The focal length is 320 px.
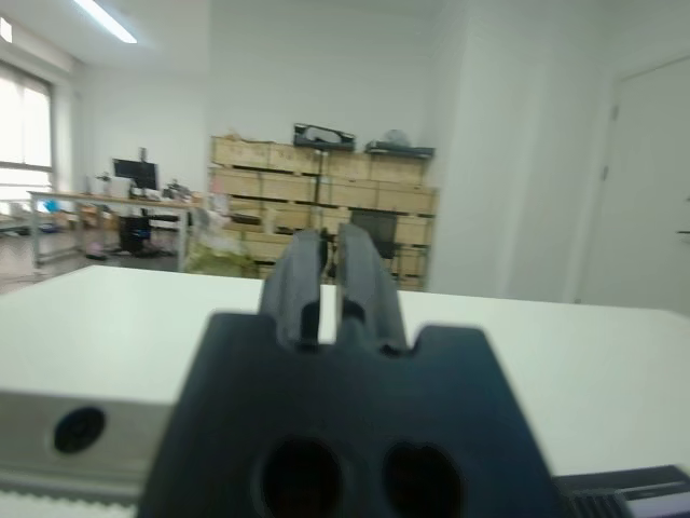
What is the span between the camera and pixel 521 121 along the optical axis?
9.466ft

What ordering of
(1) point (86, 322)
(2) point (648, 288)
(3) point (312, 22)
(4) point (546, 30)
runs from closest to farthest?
1. (1) point (86, 322)
2. (2) point (648, 288)
3. (4) point (546, 30)
4. (3) point (312, 22)

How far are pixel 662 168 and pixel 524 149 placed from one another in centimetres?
100.0

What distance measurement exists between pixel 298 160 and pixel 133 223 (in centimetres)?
216.0

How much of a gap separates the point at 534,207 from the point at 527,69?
1.235m

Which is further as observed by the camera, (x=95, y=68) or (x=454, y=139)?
(x=95, y=68)

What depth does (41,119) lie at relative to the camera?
4187 millimetres

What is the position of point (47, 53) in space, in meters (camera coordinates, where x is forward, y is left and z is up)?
(3.793, 3.487, 2.577)

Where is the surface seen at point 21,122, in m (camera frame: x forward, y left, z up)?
(3.900, 3.905, 1.757)

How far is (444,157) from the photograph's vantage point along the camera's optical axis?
3.020m

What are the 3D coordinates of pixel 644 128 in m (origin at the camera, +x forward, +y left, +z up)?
(2.367, -2.430, 1.018)

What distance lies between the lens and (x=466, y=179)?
299.6cm

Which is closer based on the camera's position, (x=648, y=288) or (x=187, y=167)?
(x=648, y=288)

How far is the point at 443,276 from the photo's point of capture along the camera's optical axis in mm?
3138

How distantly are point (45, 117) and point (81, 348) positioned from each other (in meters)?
5.661

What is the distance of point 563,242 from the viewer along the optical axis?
2.975 metres

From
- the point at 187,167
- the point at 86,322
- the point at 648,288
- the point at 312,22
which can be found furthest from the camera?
the point at 187,167

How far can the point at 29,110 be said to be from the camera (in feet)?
13.089

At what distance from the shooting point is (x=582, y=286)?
283.0 cm

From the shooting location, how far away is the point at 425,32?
3356 mm

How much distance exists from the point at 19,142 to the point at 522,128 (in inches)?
228.30

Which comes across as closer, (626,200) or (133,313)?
(133,313)

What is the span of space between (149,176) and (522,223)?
3962 mm
